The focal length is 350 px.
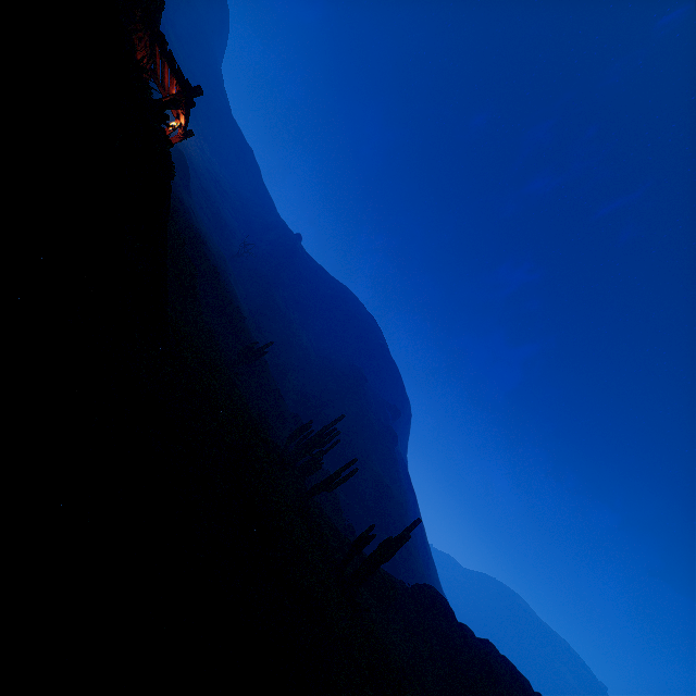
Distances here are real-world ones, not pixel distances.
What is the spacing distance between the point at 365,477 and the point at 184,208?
45.9 meters

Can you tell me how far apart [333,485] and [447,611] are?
13958mm

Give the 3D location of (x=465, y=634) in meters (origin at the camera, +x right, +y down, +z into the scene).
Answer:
(7.67, 18.63, 22.62)

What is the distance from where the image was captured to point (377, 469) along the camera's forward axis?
6197 centimetres

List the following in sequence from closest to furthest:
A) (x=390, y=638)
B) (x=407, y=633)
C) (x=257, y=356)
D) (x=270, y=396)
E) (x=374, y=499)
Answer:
(x=390, y=638), (x=407, y=633), (x=257, y=356), (x=270, y=396), (x=374, y=499)

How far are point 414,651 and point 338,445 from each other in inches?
1534

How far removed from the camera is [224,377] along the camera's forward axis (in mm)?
20234

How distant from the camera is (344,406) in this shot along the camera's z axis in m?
65.8

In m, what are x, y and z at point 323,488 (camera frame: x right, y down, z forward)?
(-1.28, 7.34, 18.14)

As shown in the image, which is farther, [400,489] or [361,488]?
[400,489]

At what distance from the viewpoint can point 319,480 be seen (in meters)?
38.4

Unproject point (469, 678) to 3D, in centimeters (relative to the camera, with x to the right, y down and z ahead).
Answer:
(635, 1729, 1823)

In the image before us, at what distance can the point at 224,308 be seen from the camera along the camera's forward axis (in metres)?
35.4

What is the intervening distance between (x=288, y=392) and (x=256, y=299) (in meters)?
21.0

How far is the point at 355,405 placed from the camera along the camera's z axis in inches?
2712

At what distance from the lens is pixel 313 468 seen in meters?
23.7

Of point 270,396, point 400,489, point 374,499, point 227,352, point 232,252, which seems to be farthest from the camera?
point 232,252

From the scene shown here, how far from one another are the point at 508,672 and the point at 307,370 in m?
51.7

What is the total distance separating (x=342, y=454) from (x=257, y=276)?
4023cm

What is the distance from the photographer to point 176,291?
19156mm

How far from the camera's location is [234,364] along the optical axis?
29406mm

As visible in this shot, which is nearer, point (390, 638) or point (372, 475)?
point (390, 638)

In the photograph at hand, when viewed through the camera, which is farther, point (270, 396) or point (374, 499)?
point (374, 499)
